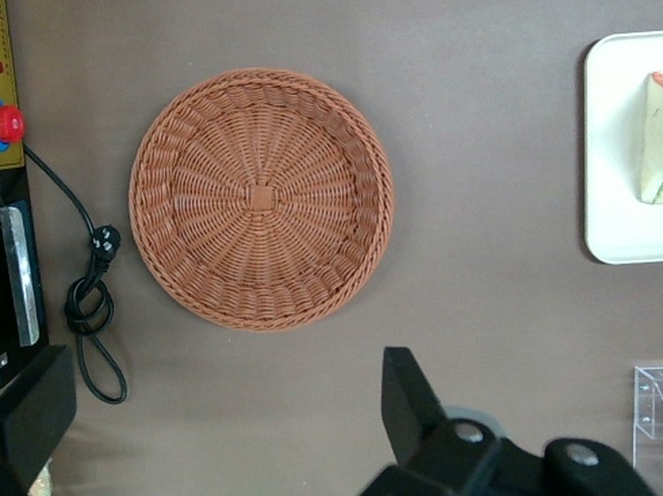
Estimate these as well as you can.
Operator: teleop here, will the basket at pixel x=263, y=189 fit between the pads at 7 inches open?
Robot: No.
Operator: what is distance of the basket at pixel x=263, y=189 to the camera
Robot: 615 millimeters.
